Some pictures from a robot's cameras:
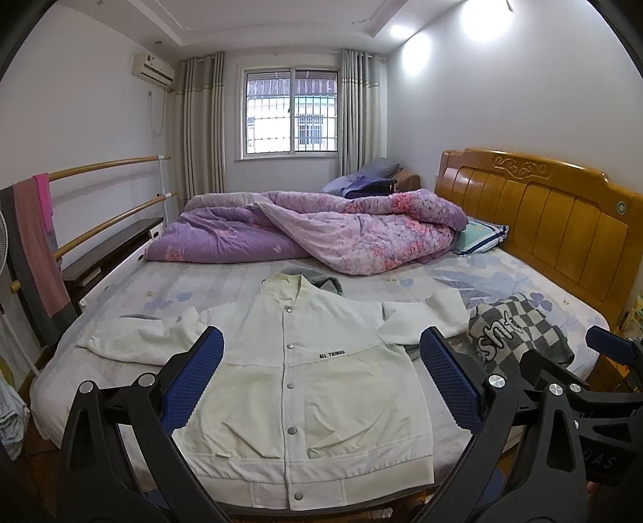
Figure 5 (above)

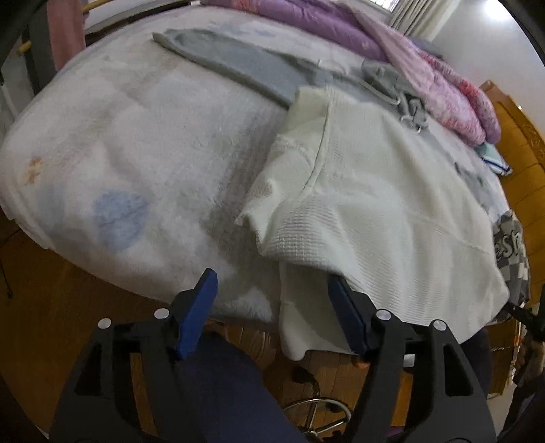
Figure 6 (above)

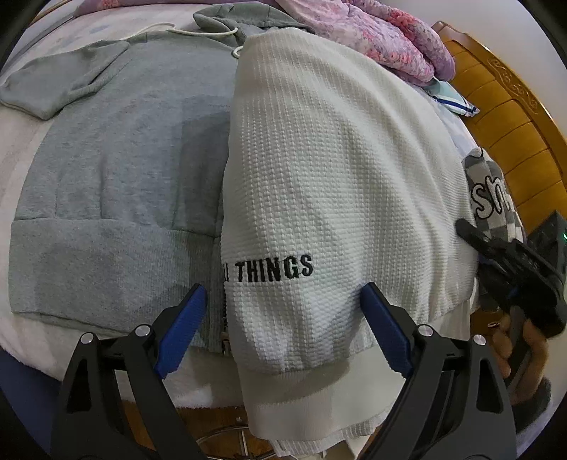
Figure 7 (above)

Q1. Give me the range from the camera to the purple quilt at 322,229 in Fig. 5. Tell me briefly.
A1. It's 1070 mm away.

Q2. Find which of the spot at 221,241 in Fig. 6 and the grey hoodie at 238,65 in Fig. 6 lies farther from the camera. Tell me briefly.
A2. The grey hoodie at 238,65 in Fig. 6 is farther.

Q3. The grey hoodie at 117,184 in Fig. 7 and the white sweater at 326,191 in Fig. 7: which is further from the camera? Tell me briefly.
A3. the grey hoodie

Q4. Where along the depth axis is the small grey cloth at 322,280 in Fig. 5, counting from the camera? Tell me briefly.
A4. I'd say 857 mm.

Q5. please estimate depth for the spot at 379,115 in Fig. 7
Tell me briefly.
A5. Roughly 132 mm from the viewpoint.

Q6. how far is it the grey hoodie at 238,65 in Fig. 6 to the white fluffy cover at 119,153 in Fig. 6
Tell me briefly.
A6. Around 241 mm, point to point.

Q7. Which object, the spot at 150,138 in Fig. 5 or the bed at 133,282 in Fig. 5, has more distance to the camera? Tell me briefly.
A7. The spot at 150,138 in Fig. 5 is farther.

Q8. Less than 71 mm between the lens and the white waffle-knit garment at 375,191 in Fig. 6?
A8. no

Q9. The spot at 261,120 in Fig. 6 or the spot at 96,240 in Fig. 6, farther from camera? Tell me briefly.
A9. The spot at 261,120 in Fig. 6, by depth.

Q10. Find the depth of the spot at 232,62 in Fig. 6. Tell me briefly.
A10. I'd estimate 275 mm.

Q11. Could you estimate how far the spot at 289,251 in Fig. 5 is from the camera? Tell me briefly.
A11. I'd estimate 1072 mm.

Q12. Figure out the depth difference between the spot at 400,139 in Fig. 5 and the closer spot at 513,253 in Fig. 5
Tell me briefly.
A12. Depth difference is 1722 mm.

